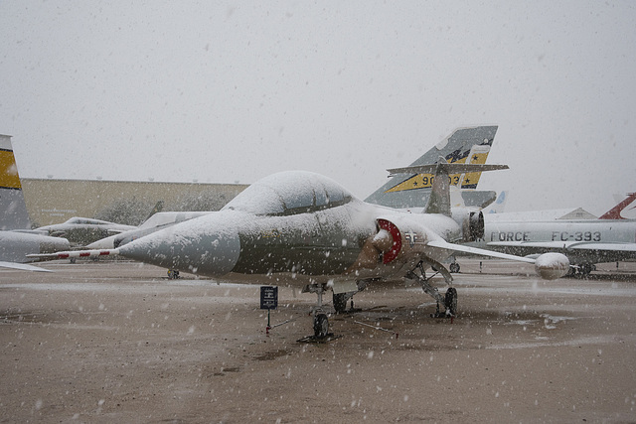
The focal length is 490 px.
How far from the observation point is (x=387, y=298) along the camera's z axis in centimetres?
1541

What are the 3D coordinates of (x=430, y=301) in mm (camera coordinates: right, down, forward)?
(3379, 2680, 14531)

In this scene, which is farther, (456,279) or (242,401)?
(456,279)

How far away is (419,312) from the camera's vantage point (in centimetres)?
1205

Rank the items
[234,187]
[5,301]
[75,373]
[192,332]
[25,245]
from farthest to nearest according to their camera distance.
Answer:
[234,187], [5,301], [25,245], [192,332], [75,373]

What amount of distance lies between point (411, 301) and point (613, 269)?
1002 inches

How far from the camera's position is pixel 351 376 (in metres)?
5.89

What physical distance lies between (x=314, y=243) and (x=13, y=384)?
13.6ft

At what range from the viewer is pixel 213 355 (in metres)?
7.04

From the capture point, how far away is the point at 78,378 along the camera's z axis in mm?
5746

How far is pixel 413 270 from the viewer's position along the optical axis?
11367 mm

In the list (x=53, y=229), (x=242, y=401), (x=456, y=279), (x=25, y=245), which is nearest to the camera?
(x=242, y=401)

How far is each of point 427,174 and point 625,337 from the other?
10749mm

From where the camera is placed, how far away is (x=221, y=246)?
19.4 ft

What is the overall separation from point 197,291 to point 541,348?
12.5 m

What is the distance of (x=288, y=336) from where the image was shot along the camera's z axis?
8664 millimetres

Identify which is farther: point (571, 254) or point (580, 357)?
point (571, 254)

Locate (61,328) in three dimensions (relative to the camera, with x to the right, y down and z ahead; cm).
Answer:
(-499, 226, 943)

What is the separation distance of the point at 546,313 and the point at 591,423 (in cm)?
814

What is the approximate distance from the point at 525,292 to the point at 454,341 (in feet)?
34.0

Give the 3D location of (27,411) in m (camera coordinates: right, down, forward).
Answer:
(-2.72, 1.87, 4.54)

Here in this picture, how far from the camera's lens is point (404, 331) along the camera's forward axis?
9.30m

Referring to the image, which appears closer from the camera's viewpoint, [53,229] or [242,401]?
[242,401]
